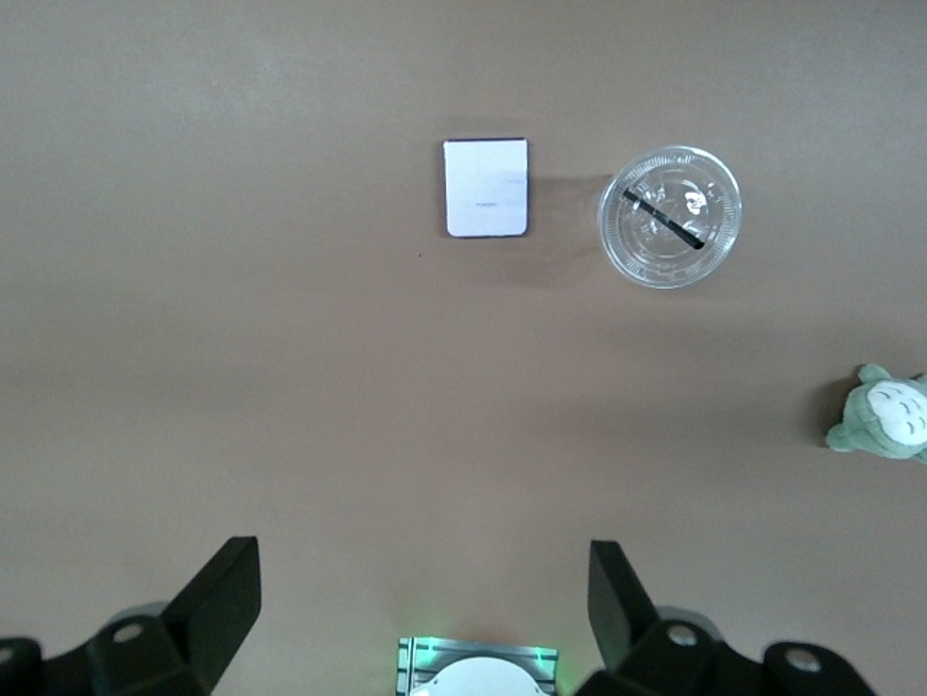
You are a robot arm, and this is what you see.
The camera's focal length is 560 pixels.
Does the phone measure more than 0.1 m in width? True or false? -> false
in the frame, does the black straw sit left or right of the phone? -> right
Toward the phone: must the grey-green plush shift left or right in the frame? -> left
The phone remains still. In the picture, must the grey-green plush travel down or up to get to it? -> up
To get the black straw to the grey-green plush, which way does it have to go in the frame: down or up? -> down
